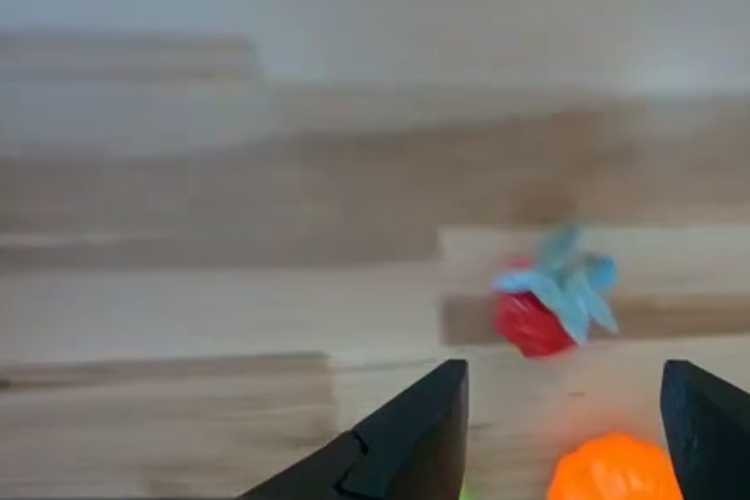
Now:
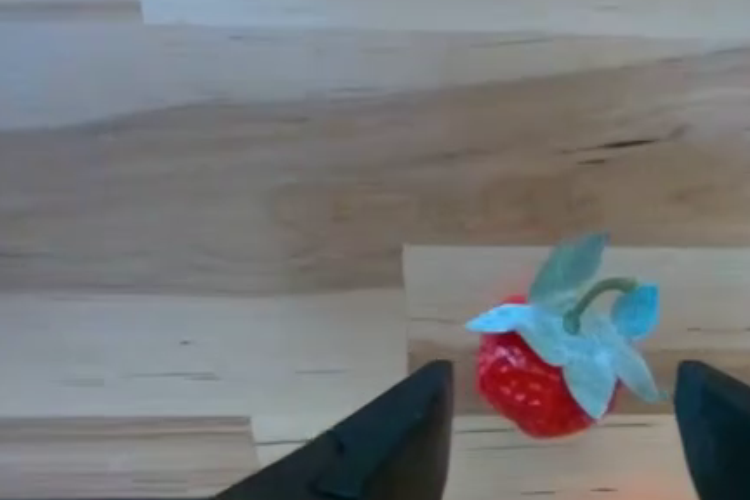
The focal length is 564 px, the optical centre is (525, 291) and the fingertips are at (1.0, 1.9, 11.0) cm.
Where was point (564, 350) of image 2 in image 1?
[557, 300]
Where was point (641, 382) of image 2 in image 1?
[605, 319]
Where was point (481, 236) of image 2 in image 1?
[494, 223]
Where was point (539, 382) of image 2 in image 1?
[539, 322]
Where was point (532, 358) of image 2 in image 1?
[535, 306]
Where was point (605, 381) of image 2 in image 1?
[583, 318]
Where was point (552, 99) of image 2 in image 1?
[545, 131]
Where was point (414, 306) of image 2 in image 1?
[447, 270]
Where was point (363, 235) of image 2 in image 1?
[411, 225]
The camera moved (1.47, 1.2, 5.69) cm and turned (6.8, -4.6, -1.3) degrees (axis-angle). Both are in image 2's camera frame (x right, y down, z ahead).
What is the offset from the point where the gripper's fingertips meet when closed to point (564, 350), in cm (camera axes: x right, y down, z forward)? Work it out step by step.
Match in image 1: (557, 300)
Lens distortion: small
With the camera's turn undone = (557, 300) rotated by (-6.8, 4.6, 1.3) degrees = (602, 369)
Parallax in x = 602 - 564 = 38 px
Pixels from centre = 602 - 525 = 77 px
Depth = (focal length * move right - pixels from centre * move ahead) / parallax = (564 * 1.47 - 77 * 5.69) / 38 = (829.08 - 438.13) / 38 = 390.95 / 38 = 10.3 cm
Right of the camera = (x - centre x) * depth / focal length = (564 - 525) * 10.3 / 564 = 0.7 cm
Down from the camera = (y - centre y) * depth / focal length = (350 - 291) * 10.3 / 564 = 1.1 cm
From the fingertips = (right, down, depth) - fingertips = (0.7, 1.1, 10.3) - (1.0, 1.9, 11.0) = (-0.3, -0.8, -0.7) cm
Would the fingertips close on that exact spot? maybe
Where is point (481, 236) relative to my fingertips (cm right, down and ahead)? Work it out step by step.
Match in image 1: (494, 223)
Lens distortion: small
With the camera's turn undone = (494, 223) rotated by (-6.8, 4.6, 1.3) degrees = (540, 290)
Parallax in x = 540 - 481 = 59 px
Pixels from centre = 540 - 525 = 15 px
Depth = (focal length * move right - pixels from centre * move ahead) / parallax = (564 * 1.47 - 15 * 5.69) / 59 = (829.08 - 85.35) / 59 = 743.73 / 59 = 12.6 cm
Right of the camera = (x - centre x) * depth / focal length = (481 - 525) * 12.6 / 564 = -1.0 cm
Down from the camera = (y - centre y) * depth / focal length = (236 - 291) * 12.6 / 564 = -1.2 cm
From the fingertips = (right, down, depth) - fingertips = (-1.0, -1.2, 12.6) - (1.0, 1.9, 11.0) = (-2.0, -3.1, 1.6) cm
Would the fingertips close on that exact spot? no
